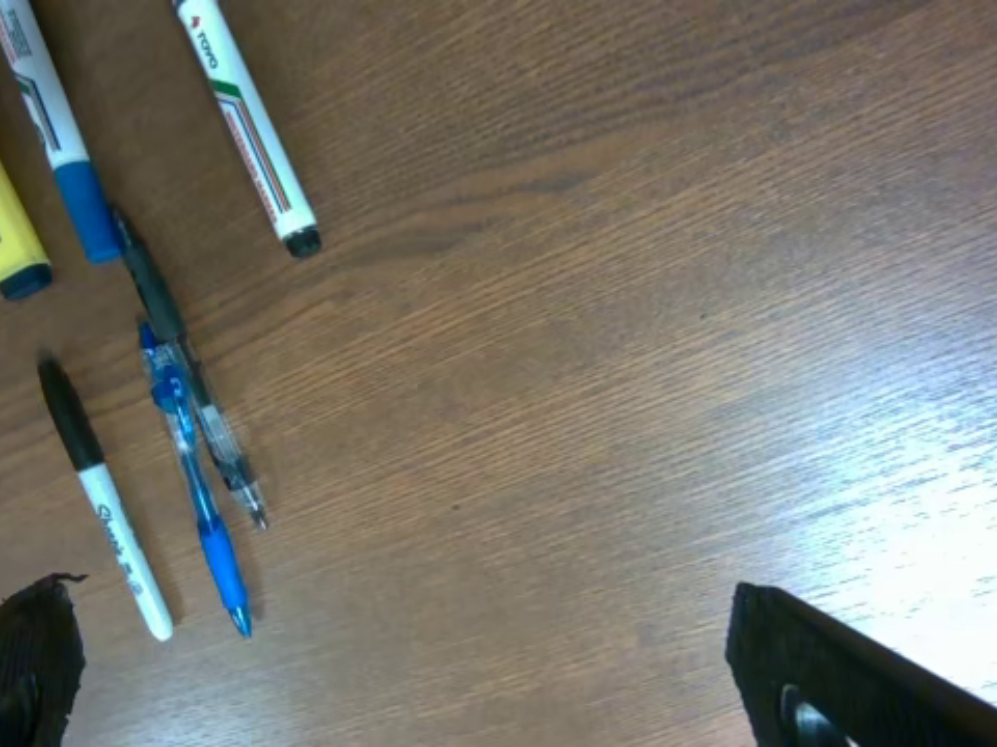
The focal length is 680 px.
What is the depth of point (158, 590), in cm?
30.8
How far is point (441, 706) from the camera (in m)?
0.296
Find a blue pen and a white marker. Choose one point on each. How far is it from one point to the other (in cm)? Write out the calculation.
Blue pen: pixel (171, 391), depth ~ 28.2 cm
White marker: pixel (59, 393), depth ~ 29.5 cm
Gap in the image plane ~ 5.4 cm
Depth gap = 29.5 - 28.2 = 1.3 cm
Distance = sqrt(gap in the image plane**2 + depth gap**2) = sqrt(5.4**2 + 1.3**2) = 5.6 cm
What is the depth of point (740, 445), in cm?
25.3
